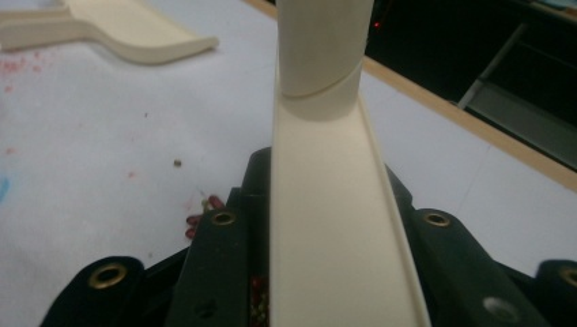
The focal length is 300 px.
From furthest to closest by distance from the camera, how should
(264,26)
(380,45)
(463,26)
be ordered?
(380,45) → (463,26) → (264,26)

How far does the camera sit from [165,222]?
0.563ft

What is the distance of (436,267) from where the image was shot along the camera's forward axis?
59 mm

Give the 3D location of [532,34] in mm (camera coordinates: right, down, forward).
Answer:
(982, -515, 1179)

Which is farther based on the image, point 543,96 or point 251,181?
point 543,96

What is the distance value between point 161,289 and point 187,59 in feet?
0.938

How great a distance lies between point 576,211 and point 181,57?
413mm

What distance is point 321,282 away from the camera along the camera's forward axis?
6.4 centimetres

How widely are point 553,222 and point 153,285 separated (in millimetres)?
327

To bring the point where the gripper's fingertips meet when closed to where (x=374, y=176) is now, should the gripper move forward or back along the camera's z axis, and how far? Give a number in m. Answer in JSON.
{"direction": "back", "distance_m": 0.030}

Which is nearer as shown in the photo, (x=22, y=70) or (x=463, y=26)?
(x=22, y=70)

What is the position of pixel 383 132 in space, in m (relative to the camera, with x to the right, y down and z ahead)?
(0.095, -0.030, 0.295)

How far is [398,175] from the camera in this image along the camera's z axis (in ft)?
0.831

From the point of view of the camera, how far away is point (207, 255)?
0.061m

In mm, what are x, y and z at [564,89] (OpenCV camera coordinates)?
(1119, -300, 1192)

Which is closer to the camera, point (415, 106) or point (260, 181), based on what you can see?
point (260, 181)

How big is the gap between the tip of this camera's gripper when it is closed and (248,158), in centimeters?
12.0

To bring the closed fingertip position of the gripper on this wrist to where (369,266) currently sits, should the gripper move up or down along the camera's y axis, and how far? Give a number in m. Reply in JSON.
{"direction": "down", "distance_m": 0.017}

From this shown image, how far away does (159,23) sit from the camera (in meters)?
0.346

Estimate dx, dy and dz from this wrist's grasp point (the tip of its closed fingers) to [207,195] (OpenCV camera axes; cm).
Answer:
(-6.1, 1.4, 8.0)

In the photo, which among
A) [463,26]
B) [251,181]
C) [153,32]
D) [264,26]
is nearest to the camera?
[251,181]

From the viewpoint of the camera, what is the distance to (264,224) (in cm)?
7.9

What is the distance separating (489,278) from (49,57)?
1.098ft

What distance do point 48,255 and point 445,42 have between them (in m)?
1.674

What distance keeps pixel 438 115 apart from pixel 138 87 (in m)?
0.324

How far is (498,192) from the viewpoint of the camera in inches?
10.66

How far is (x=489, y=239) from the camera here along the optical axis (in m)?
0.225
